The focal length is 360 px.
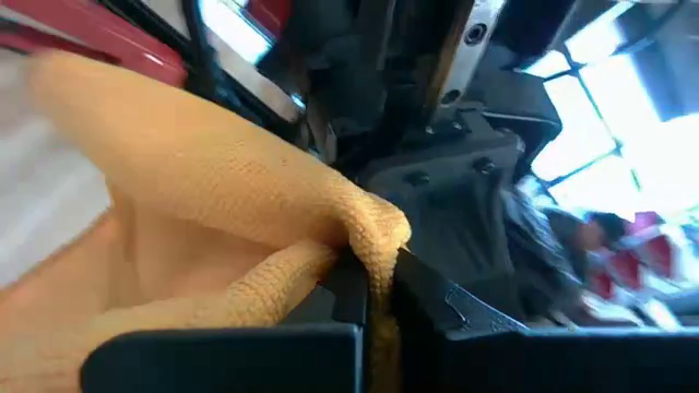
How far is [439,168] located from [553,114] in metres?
0.090

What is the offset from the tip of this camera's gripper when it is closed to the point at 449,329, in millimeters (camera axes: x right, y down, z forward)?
(6, 3, -52)

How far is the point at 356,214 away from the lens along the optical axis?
0.090 m

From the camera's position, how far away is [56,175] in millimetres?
282

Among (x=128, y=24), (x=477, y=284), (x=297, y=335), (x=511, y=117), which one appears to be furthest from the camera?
(x=128, y=24)

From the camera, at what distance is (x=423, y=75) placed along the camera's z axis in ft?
0.385

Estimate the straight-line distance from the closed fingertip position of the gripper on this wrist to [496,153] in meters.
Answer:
0.058

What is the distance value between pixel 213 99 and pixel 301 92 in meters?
0.317

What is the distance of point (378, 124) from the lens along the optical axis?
0.412 feet

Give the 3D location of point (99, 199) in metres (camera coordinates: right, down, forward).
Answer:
(-0.212, 0.001, 0.296)

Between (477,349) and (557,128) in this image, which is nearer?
(477,349)

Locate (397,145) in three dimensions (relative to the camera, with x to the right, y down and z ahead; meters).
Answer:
(0.017, -0.018, 0.126)

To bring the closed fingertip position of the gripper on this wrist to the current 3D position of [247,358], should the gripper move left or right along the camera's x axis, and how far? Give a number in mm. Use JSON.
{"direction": "left", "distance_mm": 21}

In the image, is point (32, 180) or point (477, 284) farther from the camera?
point (32, 180)

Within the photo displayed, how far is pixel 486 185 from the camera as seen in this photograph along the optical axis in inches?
4.98

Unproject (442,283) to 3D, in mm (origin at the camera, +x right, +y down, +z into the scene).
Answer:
(20, 18, 76)

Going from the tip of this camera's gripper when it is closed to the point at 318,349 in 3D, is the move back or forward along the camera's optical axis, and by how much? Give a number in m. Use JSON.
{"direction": "back", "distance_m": 0.075}

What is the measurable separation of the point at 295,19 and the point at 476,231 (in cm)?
14.2

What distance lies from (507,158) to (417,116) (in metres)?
0.038

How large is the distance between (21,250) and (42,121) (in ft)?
0.395

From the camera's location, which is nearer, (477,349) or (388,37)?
(477,349)

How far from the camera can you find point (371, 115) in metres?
0.129

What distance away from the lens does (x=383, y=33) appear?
114mm

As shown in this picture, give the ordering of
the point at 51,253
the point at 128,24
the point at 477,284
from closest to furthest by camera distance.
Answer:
the point at 477,284, the point at 51,253, the point at 128,24

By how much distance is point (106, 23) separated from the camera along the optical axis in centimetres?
34.6

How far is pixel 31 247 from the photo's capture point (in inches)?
9.60
